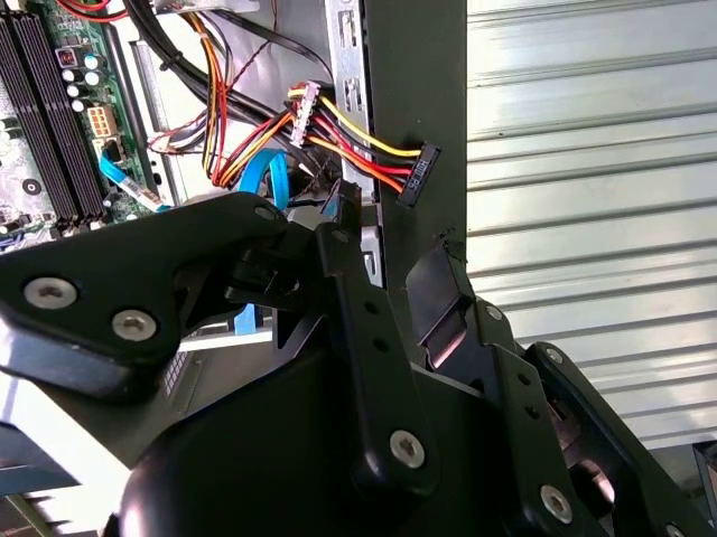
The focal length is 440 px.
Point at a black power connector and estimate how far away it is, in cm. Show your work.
Position in the image: (415, 180)
Opposite edges: (404, 205), (433, 146)
Span in the image = √((433 - 404)² + (205 - 146)²) = 66 px
True span ≈ 2.4 cm
Depth = focal length × true span / span in the image = 440 × 2.4 / 66 = 16.0 cm
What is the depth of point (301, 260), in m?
0.114
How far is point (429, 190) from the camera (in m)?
0.184
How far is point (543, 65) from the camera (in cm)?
33.7
